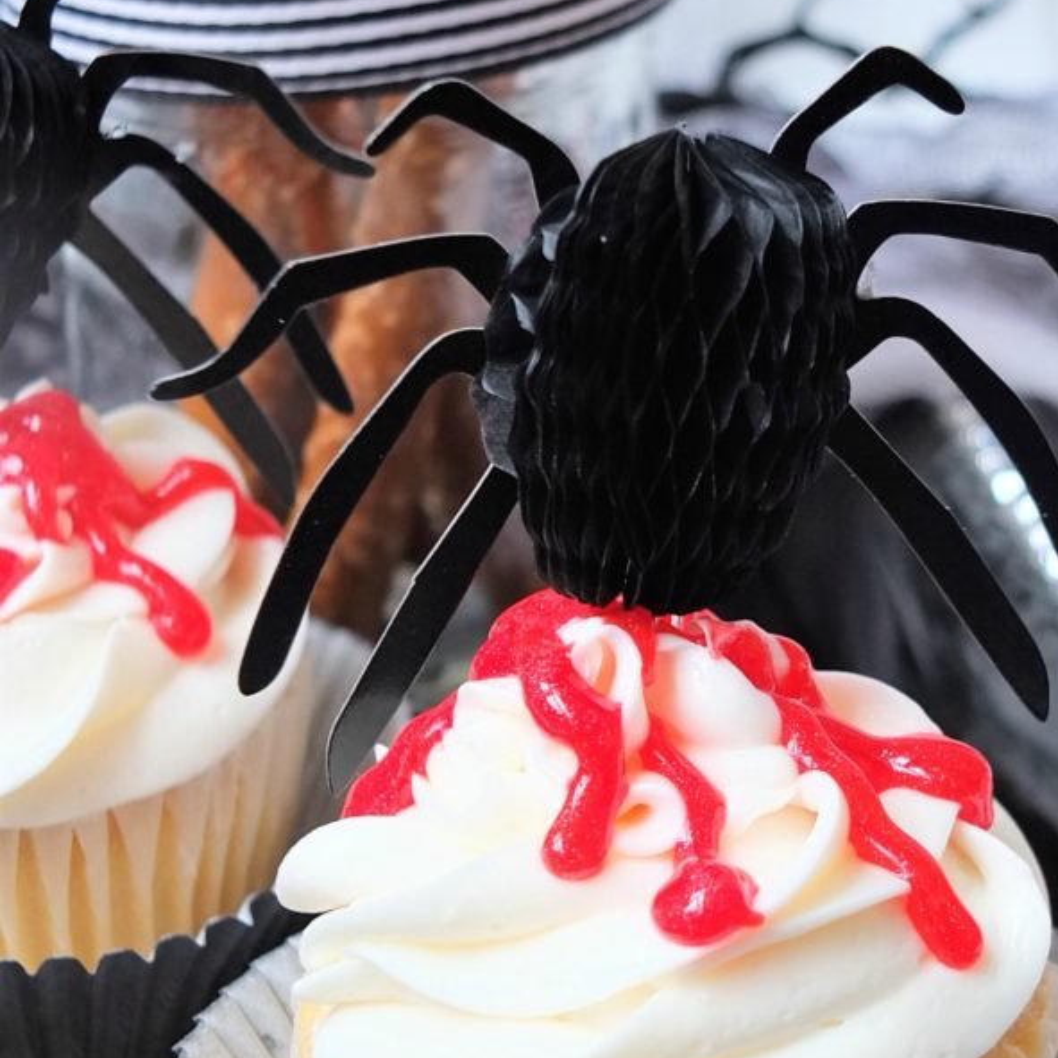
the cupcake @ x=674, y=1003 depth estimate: 29.2cm.
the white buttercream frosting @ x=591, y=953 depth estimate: 29.6cm.
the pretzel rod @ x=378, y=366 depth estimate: 42.4cm.
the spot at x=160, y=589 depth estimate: 35.9cm.
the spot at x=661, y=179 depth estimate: 28.7cm.
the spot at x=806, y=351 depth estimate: 29.4cm.
